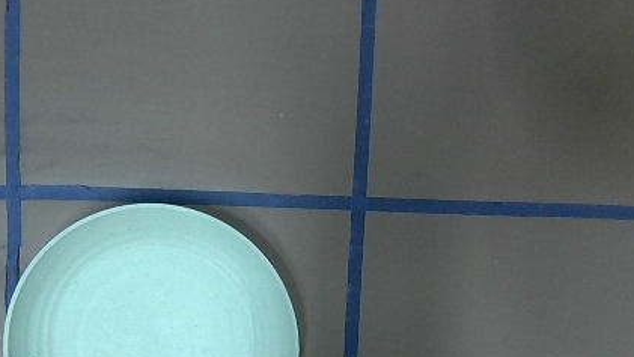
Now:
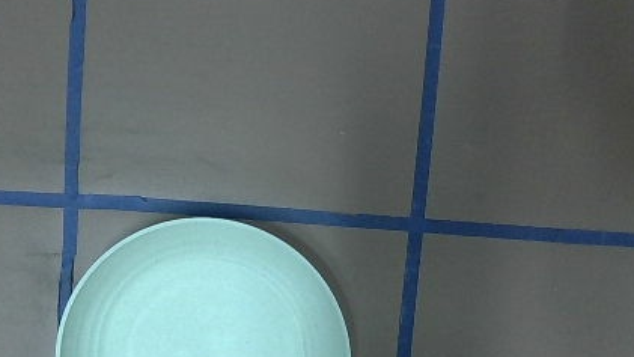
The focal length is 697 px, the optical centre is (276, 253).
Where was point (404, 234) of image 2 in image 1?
[347, 212]
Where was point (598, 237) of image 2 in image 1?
[536, 208]
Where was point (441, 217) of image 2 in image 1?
[383, 195]
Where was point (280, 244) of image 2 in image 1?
[225, 228]
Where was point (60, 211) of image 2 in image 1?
[3, 203]
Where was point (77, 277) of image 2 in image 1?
[23, 268]
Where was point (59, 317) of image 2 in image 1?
[6, 309]
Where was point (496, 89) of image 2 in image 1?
[431, 67]
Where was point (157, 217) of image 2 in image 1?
[100, 205]
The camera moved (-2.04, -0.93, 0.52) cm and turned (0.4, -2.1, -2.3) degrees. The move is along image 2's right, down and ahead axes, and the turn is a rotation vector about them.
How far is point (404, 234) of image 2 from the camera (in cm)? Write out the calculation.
Match in image 1: (347, 212)
Lens distortion: small
Corrected for the turn = (347, 212) rotated by (-0.4, 2.1, 2.3) degrees = (374, 220)
Shift in x = 374 − 404 = -30 px
Pixels from centre = 374 − 276 = 98 px
Depth = (focal length × move right − pixels from centre × move ahead) ÷ shift = (697 × (-2.04) − 98 × 0.52) ÷ (-30) = (-1421.88 − 50.96) ÷ (-30) = -1472.84 ÷ (-30) = 49.1 cm
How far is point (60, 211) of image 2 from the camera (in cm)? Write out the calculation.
Match in image 1: (3, 203)
Lens distortion: small
Corrected for the turn = (3, 203) rotated by (-0.4, 2.1, 2.3) degrees = (34, 198)
Shift in x = 34 − 60 = -26 px
Pixels from centre = 34 − 276 = -242 px
Depth = (focal length × move right − pixels from centre × move ahead) ÷ shift = (697 × (-2.04) − (-242) × 0.52) ÷ (-26) = (-1421.88 − (-125.84)) ÷ (-26) = -1296.04 ÷ (-26) = 49.8 cm
